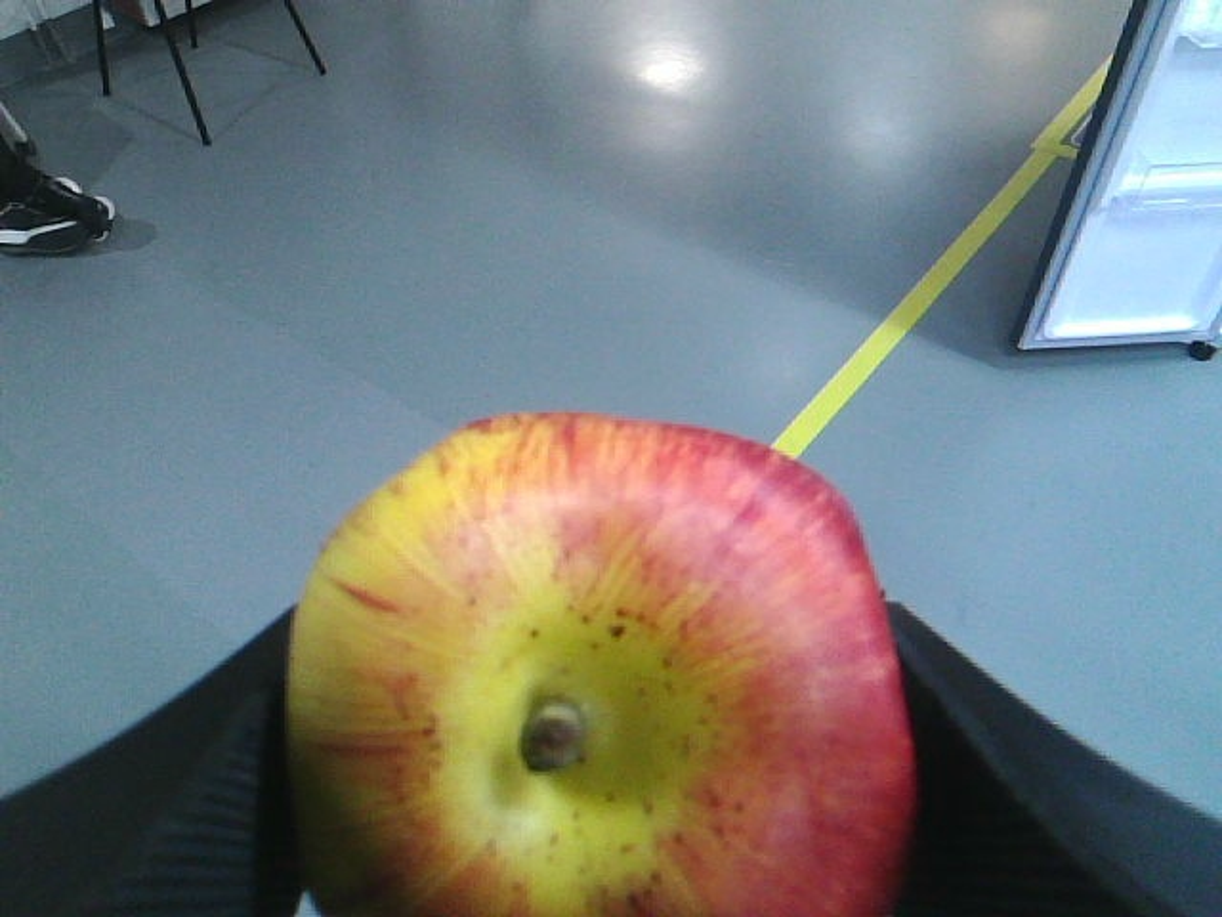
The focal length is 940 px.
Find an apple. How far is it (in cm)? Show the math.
Pixel: (596, 669)
Edges: (291, 664), (896, 664)
Span in the image = 896 − 291 = 605 px
Actual span ≈ 6.2 cm
Depth = focal length × actual span ÷ span in the image = 940 × 6.2 ÷ 605 = 9.6 cm
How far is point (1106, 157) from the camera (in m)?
1.495
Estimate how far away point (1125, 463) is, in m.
1.662
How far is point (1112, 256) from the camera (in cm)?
165.1
